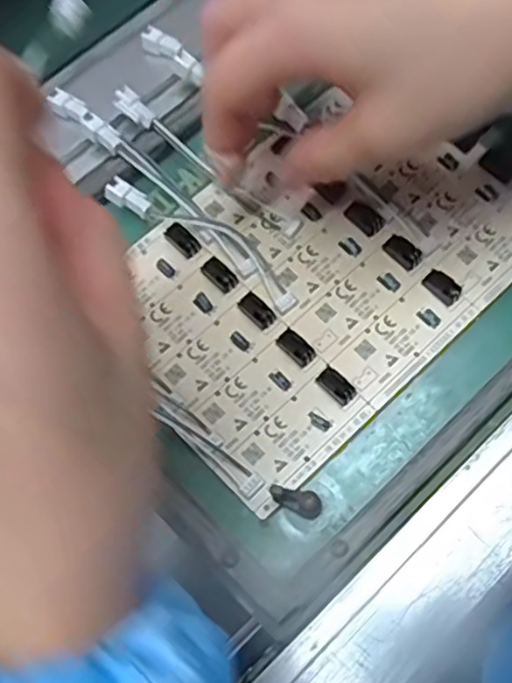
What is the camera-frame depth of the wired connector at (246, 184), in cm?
29.4
